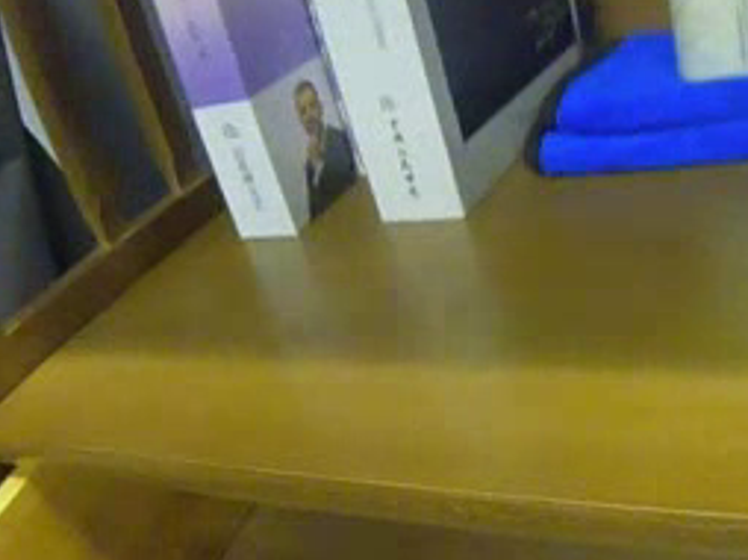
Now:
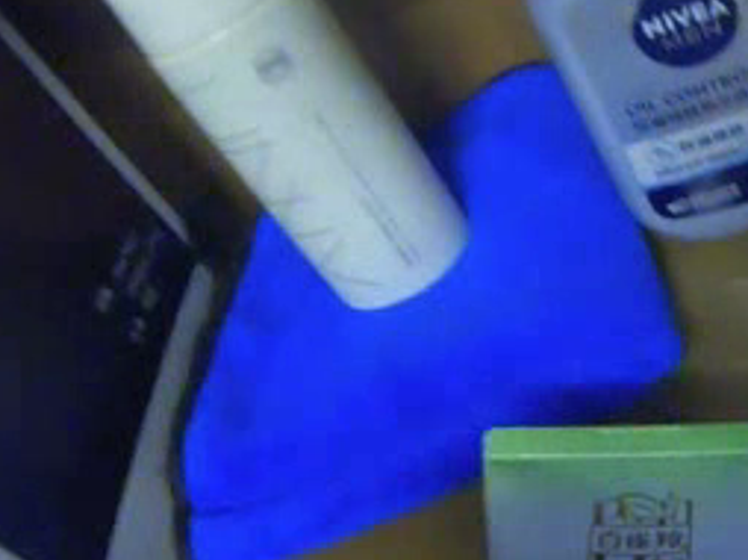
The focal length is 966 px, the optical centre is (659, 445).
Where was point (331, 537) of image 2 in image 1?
[637, 171]
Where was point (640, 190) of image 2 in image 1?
out of view
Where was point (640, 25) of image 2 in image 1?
out of view
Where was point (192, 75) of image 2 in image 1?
out of view
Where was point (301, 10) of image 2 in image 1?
out of view
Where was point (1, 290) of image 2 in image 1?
out of view
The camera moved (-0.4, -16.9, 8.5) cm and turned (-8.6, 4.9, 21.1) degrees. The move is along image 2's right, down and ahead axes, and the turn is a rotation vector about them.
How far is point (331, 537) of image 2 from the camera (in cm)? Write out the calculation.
Match in image 1: (637, 171)
Lens distortion: too large to triangulate
Depth ~ 22.2 cm
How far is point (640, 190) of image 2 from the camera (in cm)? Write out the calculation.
Match in image 1: out of view, so can't triangulate
Depth ~ 22.6 cm
